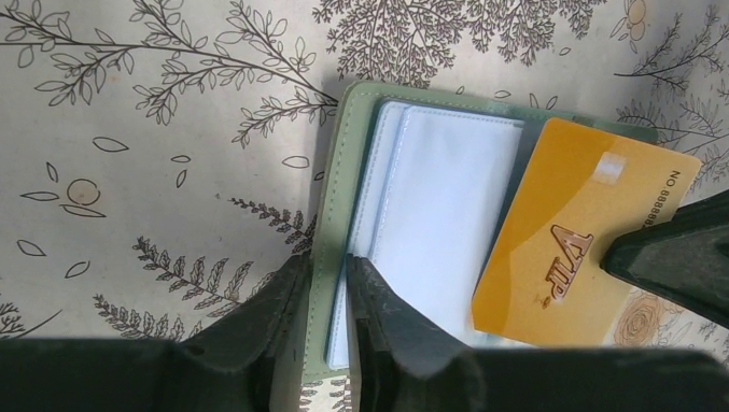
Tell me the distance between the camera and the gold-orange card at 578,230. Measure in centimeters. Tell me briefly. About 17.0 cm from the camera.
Is the point at 408,43 out past 9 cm from the camera? yes
What is the direct line distance between the gold-orange card at 578,230 and the point at 704,374 in centimeters? Tell me briefly. About 14.7 cm apart.
Which of the point at 580,171 or the point at 393,11 is the shorter distance from the camera? Tell me briefly. The point at 393,11.
